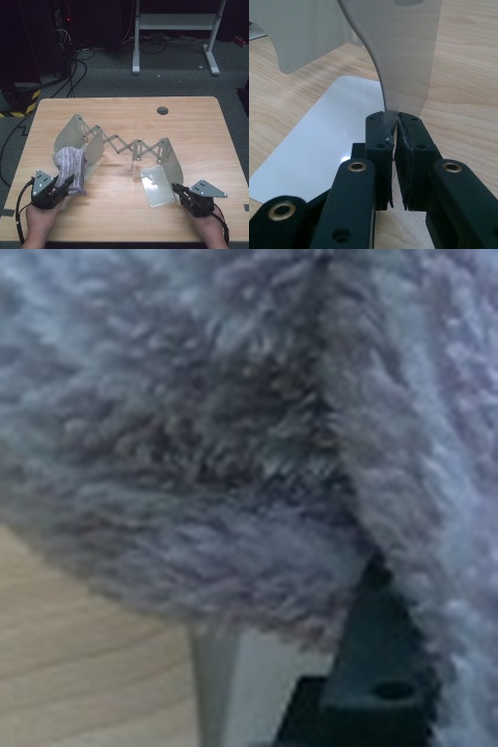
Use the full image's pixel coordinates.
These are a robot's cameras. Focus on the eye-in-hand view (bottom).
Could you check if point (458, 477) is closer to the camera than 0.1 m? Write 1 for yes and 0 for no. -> 1
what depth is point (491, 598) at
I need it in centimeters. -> Around 7.4 cm.
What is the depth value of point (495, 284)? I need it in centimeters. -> Somewhere near 7.8 cm.
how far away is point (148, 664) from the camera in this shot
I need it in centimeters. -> I'd say 21.1 cm.
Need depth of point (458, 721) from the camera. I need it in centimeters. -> Close to 7.4 cm.
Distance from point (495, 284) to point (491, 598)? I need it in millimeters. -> Roughly 24 mm.
